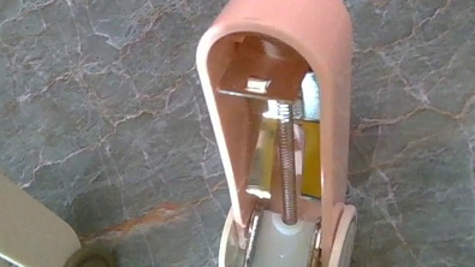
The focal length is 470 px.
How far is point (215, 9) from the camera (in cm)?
14.4
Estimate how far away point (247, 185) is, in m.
0.098
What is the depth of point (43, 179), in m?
0.157
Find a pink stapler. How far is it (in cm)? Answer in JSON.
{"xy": [294, 63], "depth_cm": 7.6}
